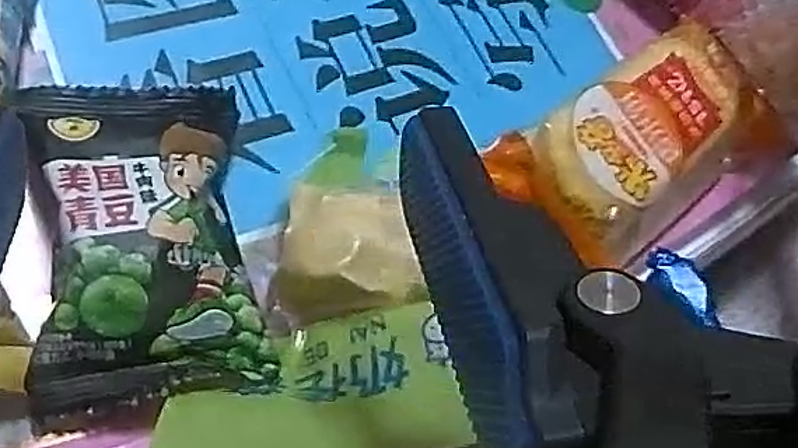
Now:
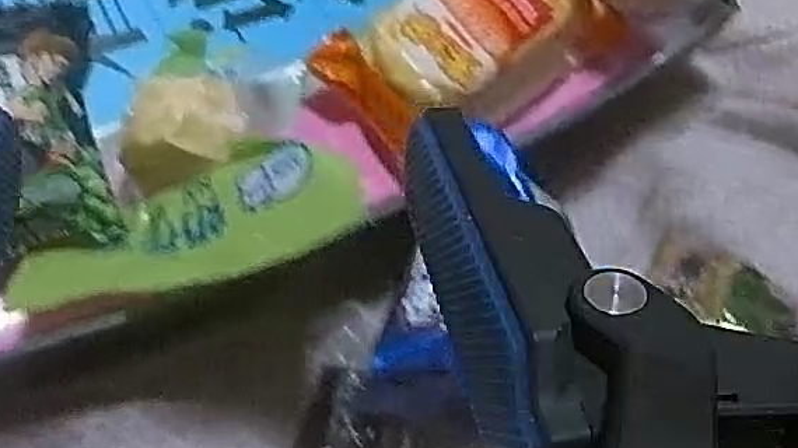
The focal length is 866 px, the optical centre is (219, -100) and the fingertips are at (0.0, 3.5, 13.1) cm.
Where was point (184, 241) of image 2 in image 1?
[354, 389]
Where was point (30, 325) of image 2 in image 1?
out of view
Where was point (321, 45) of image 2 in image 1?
[490, 148]
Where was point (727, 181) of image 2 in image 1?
out of view
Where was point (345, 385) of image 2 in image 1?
out of view
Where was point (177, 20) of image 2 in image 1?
[326, 107]
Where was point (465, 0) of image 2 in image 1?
[638, 100]
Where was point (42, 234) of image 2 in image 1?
[188, 375]
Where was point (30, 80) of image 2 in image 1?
[176, 190]
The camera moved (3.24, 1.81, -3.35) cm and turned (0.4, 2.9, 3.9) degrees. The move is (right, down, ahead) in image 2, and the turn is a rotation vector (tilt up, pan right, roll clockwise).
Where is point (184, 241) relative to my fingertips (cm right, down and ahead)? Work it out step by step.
Same point in image 1: (354, 389)
Lens distortion: too large to triangulate
Depth: about 17.9 cm
Right of the camera: about -0.8 cm
Down from the camera: about 7.5 cm
From the fingertips = (right, down, depth) - fingertips = (-0.8, 7.5, 17.9) - (0.0, 3.5, 13.1) = (-0.8, 4.0, 4.8) cm
Between the fingers? no
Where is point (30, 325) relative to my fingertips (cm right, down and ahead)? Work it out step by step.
Same point in image 1: out of view, so can't triangulate
Depth: about 15.8 cm
Right of the camera: about -3.9 cm
Down from the camera: about 8.7 cm
From the fingertips = (right, down, depth) - fingertips = (-3.9, 8.7, 15.8) - (0.0, 3.5, 13.1) = (-3.9, 5.2, 2.7) cm
Between the fingers? no
